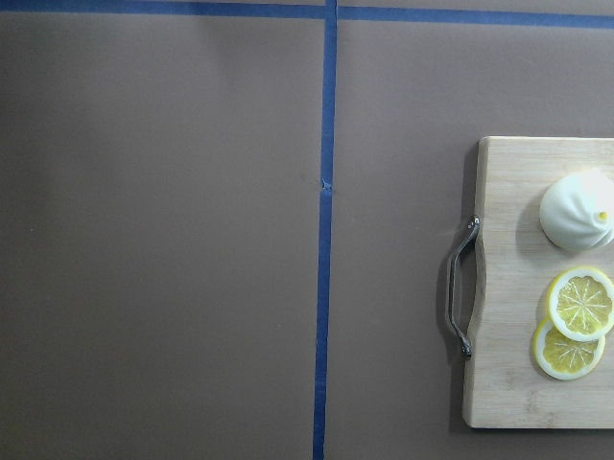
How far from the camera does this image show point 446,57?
351 mm

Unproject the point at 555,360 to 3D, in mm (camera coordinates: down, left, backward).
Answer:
(104, -201, -360)

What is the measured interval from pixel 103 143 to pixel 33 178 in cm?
6.4

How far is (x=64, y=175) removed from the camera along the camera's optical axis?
0.357 meters

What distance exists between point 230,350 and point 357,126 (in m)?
0.212

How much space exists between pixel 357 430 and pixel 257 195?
0.219m

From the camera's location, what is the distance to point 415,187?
36.2cm

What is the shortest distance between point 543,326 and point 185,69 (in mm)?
349

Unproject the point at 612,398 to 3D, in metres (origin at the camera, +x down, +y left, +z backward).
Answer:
(0.138, -0.254, -0.369)

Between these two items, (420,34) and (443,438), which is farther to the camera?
(443,438)

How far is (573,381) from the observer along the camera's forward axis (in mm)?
366

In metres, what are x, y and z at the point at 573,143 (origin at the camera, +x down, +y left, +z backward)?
(-0.070, -0.207, -0.347)

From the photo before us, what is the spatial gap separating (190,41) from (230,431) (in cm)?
32.2

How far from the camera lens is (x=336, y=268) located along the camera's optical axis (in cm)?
36.8

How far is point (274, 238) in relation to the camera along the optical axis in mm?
365

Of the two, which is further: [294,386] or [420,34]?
[294,386]

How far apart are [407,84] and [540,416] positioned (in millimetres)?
294

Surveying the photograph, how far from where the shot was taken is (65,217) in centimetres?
36.0

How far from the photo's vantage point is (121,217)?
0.361 m

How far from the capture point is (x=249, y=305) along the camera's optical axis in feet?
1.215
